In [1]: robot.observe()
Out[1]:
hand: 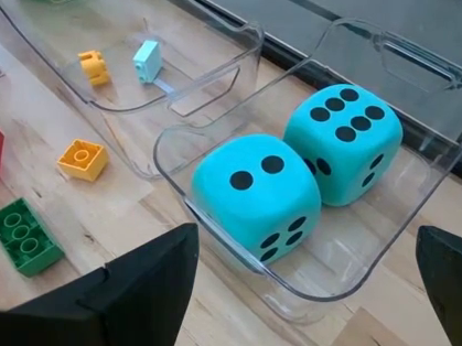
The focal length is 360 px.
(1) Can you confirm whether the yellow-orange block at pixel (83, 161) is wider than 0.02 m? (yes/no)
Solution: Yes
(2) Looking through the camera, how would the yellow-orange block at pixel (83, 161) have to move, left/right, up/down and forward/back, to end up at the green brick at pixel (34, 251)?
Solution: Left 0.010 m, down 0.077 m, back 0.056 m
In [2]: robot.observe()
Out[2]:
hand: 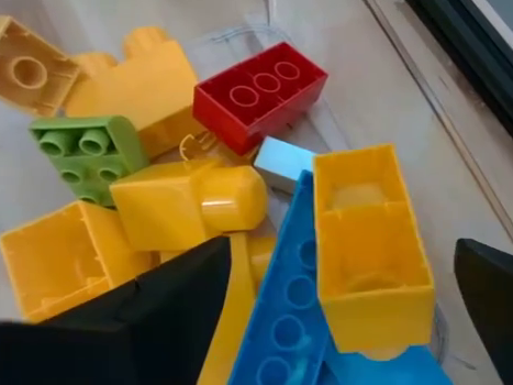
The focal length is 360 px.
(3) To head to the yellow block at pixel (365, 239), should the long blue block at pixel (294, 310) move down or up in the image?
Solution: Up
